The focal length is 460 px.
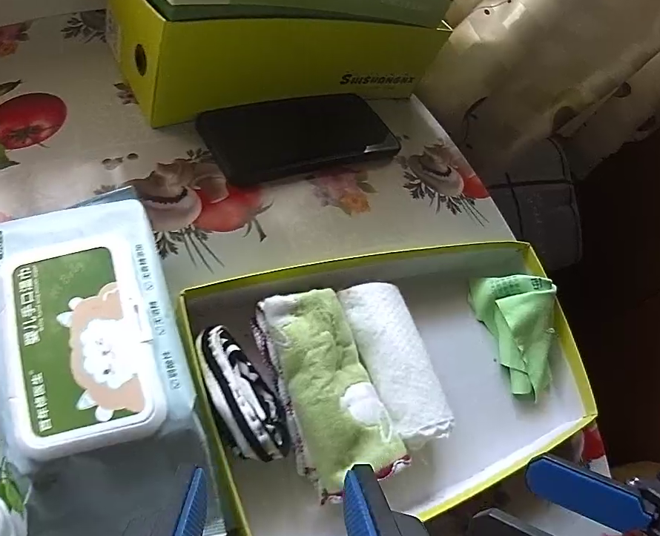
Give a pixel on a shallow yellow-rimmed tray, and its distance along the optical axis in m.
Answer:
(581, 413), 0.317 m

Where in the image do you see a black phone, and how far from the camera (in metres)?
(299, 134), 0.356 metres

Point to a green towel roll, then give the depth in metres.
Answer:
(334, 375), 0.228 metres

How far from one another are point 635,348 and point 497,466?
2.649 ft

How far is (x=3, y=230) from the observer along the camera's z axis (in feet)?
0.599

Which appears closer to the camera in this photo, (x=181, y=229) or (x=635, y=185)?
(x=181, y=229)

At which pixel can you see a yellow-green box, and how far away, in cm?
(274,32), 29.9 cm

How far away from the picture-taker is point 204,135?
0.326 metres

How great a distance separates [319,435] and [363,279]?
4.57 inches

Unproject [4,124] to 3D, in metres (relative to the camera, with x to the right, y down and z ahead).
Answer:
(-0.243, -0.128, 0.278)

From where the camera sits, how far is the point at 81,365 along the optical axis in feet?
0.521

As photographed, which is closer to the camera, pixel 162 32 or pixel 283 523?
pixel 283 523

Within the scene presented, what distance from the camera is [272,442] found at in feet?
0.646

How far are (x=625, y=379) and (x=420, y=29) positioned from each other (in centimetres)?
89.8

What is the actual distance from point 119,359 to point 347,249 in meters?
0.192

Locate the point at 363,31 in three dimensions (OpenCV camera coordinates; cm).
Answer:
(3.2, -19.6, 34.0)

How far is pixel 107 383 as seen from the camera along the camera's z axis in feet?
0.524

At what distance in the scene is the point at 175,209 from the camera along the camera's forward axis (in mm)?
291

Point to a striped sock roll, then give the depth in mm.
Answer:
(241, 395), 202 mm

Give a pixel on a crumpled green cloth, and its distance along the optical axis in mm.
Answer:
(514, 327), 315 mm

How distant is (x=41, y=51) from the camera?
330mm

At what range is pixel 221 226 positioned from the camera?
29.7 cm

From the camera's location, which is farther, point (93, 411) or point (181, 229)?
point (181, 229)
